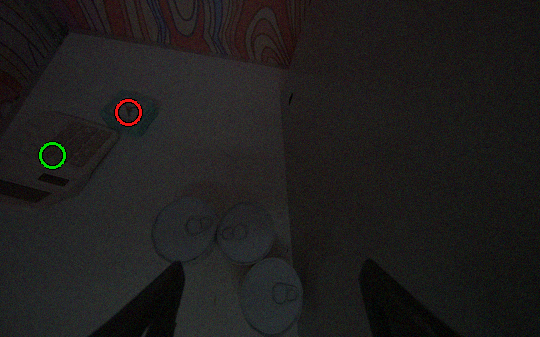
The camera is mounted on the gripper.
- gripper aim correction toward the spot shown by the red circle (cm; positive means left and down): 23.7, -2.0
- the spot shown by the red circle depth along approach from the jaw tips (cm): 26.3
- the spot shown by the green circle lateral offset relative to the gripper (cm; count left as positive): 31.1
